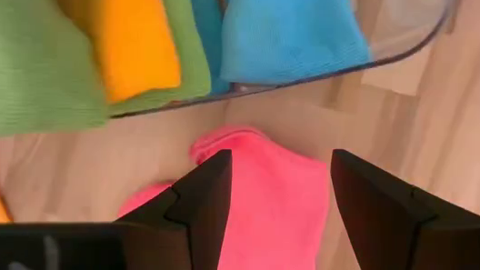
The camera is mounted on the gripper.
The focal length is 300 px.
Q: Which image half, left or right, should the arm drop a lid in so it shares a side with the part of the green microfiber towel @ (35, 85)?
A: left
Q: Pulling the green microfiber towel @ (35, 85) to centre it in the picture: is the trailing edge its left or right side?
A: left
